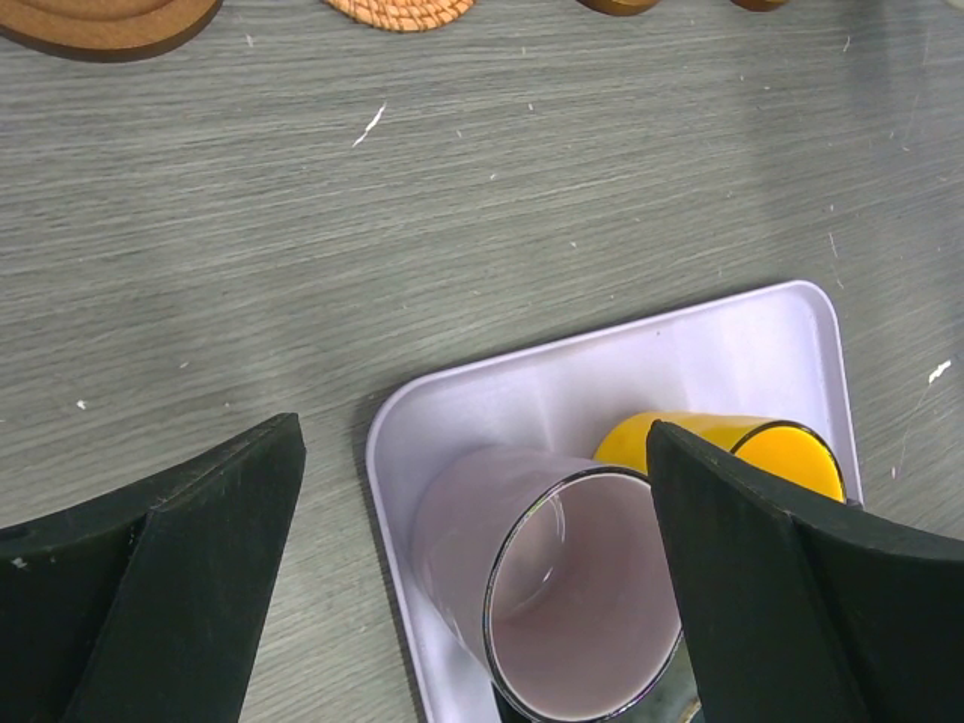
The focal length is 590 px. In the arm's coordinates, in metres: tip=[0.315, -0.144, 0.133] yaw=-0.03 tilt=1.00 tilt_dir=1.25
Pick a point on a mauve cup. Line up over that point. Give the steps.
Mauve cup: at (539, 558)
Where the gripper would land: (361, 415)
Error right in the picture ≈ 0.085 m
Error up in the picture ≈ -0.066 m
Picture right, in the arm's axes = (cos(yaw), sin(yaw)) = (cos(-0.03), sin(-0.03)) = (1.000, -0.030)
Picture up, in the arm's axes = (-sin(yaw), cos(yaw)) = (0.030, 1.000)
Move = error right · picture right + error up · picture up = 0.085 · (1.000, -0.030) + (-0.066) · (0.030, 1.000) = (0.083, -0.069) m
Goal = tip + move = (0.315, -0.144) + (0.083, -0.069) = (0.398, -0.213) m
Distance to move = √(0.083² + (-0.069)²) = 0.108 m
Lined up already (within 0.02 m)? 0.108 ≥ 0.02, so no
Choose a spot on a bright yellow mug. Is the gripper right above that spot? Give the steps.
Bright yellow mug: at (780, 448)
Where the gripper would land: (361, 415)
Error right in the picture ≈ 0.163 m
Error up in the picture ≈ -0.011 m
Picture right, in the arm's axes = (cos(yaw), sin(yaw)) = (cos(-0.03), sin(-0.03)) = (1.000, -0.030)
Picture up, in the arm's axes = (-sin(yaw), cos(yaw)) = (0.030, 1.000)
Move = error right · picture right + error up · picture up = 0.163 · (1.000, -0.030) + (-0.011) · (0.030, 1.000) = (0.163, -0.016) m
Goal = tip + move = (0.315, -0.144) + (0.163, -0.016) = (0.478, -0.160) m
Distance to move = √(0.163² + (-0.016)²) = 0.164 m
Lined up (within 0.02 m)? 0.164 ≥ 0.02, so no
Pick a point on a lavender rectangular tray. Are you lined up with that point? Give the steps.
Lavender rectangular tray: at (758, 353)
Where the gripper would land: (361, 415)
Error right in the picture ≈ 0.239 m
Error up in the picture ≈ 0.038 m
Picture right, in the arm's axes = (cos(yaw), sin(yaw)) = (cos(-0.03), sin(-0.03)) = (1.000, -0.030)
Picture up, in the arm's axes = (-sin(yaw), cos(yaw)) = (0.030, 1.000)
Move = error right · picture right + error up · picture up = 0.239 · (1.000, -0.030) + 0.038 · (0.030, 1.000) = (0.240, 0.031) m
Goal = tip + move = (0.315, -0.144) + (0.240, 0.031) = (0.555, -0.113) m
Distance to move = √(0.240² + 0.031²) = 0.242 m
Lined up (within 0.02 m)? 0.242 ≥ 0.02, so no
